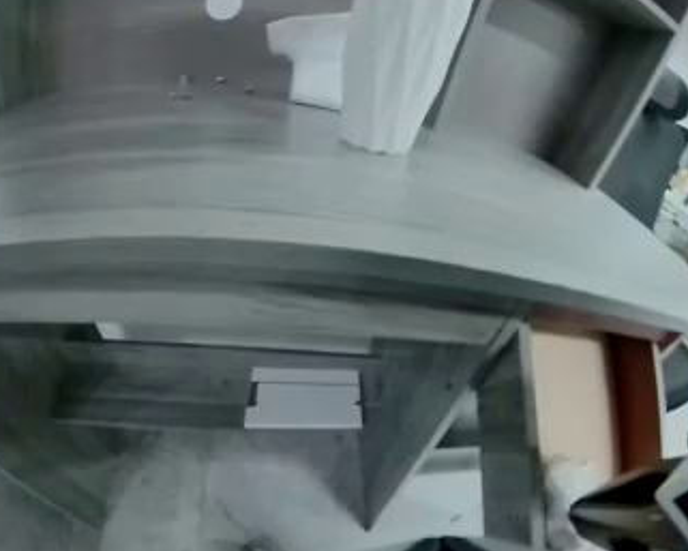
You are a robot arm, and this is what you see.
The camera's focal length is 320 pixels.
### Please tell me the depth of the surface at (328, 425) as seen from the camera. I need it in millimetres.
Around 504 mm.

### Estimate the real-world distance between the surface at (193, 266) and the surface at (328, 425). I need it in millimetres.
Around 418 mm.

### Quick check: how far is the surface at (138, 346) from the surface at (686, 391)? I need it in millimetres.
Around 1219 mm.

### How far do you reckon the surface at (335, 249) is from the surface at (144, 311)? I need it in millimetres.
Around 137 mm.

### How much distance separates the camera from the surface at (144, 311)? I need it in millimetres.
Around 189 mm.

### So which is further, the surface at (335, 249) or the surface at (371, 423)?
The surface at (371, 423).

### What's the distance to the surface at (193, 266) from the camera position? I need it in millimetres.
Around 174 mm.

